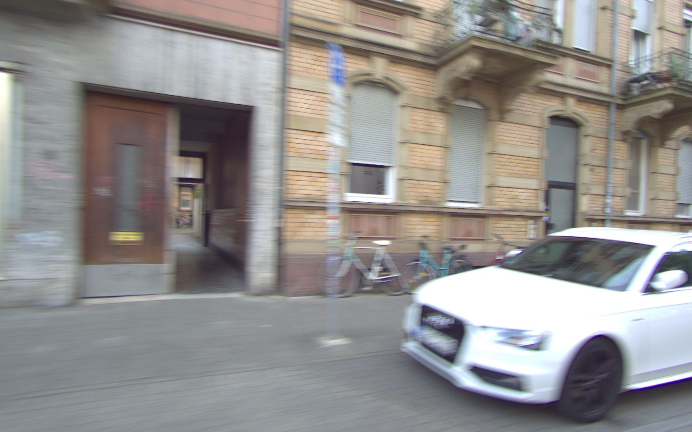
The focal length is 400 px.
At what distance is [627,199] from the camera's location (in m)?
11.0

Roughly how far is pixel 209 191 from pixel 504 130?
1081 cm

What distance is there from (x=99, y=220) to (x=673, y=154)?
14.4 meters

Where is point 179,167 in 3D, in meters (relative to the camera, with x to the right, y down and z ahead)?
(-7.13, -1.99, 16.96)

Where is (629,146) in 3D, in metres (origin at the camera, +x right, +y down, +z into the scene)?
(7.69, -1.82, 11.14)

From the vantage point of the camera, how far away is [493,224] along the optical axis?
8.72 metres

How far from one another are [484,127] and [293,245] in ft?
15.9

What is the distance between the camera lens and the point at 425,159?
7950mm

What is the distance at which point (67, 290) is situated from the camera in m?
5.49

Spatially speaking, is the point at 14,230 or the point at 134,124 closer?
the point at 14,230

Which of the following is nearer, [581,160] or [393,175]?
[393,175]

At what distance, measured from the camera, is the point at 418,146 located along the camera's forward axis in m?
7.87

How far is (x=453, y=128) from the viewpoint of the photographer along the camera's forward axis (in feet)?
27.9

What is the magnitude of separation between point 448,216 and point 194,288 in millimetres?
5031

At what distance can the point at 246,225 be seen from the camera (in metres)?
6.85

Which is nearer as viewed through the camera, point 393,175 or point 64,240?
point 64,240

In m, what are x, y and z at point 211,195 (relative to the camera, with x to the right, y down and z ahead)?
(-4.87, -0.70, 14.40)

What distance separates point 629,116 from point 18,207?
1300 cm

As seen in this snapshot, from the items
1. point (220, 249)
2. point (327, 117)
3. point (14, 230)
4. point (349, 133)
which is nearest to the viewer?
point (327, 117)

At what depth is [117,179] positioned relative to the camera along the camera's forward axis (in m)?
6.01

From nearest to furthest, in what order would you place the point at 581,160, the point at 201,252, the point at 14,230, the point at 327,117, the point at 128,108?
the point at 327,117 → the point at 14,230 → the point at 128,108 → the point at 581,160 → the point at 201,252

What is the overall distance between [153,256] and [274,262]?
1.91 meters

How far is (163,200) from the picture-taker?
6.34 meters
